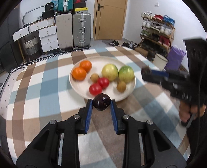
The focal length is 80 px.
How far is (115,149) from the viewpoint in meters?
0.125

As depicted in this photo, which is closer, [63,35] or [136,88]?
[136,88]

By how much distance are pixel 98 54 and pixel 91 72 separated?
0.171 m

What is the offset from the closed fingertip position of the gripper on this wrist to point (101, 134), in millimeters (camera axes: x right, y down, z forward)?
(1, 85, 21)

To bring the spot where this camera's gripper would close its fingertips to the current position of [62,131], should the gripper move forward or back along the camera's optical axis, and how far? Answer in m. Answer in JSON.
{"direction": "back", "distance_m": 0.070}

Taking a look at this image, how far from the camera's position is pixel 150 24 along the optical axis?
42.44 inches

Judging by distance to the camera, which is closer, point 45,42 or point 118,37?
point 45,42

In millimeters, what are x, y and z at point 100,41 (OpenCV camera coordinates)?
(-37, -1158, 2096)

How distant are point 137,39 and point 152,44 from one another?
0.597 metres

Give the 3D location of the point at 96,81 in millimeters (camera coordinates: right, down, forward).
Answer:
(-15, 1, 244)

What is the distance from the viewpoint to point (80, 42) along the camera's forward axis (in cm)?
151.3

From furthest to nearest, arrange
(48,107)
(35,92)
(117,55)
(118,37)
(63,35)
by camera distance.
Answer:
(118,37) → (63,35) → (117,55) → (35,92) → (48,107)

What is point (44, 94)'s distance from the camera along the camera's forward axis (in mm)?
209

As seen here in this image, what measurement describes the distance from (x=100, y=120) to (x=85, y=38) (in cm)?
168.4

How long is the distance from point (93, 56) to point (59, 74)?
197 mm

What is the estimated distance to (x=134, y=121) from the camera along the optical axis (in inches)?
2.60

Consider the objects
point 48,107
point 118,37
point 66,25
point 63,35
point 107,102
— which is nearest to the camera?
point 107,102

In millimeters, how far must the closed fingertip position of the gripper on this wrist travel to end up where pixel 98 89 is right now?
77

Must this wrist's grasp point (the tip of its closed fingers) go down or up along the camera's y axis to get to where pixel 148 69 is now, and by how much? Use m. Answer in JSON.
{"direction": "up", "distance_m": 0.062}

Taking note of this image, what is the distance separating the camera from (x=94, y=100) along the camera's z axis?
0.404ft

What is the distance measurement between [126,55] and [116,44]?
1.652m

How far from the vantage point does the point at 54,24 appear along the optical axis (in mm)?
1033

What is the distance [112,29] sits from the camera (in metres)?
2.032

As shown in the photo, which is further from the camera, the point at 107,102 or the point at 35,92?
the point at 35,92

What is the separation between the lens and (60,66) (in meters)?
0.318

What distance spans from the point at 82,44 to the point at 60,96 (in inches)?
63.67

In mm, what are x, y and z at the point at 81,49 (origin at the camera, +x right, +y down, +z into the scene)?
(-434, -690, 1591)
